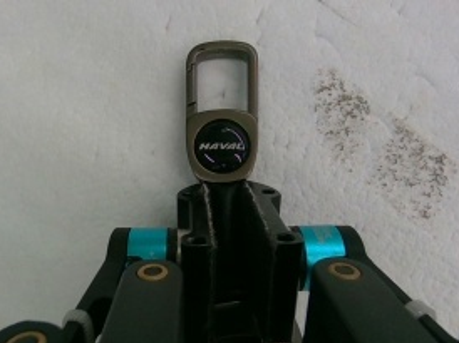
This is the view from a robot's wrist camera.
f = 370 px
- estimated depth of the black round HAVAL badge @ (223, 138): 3in
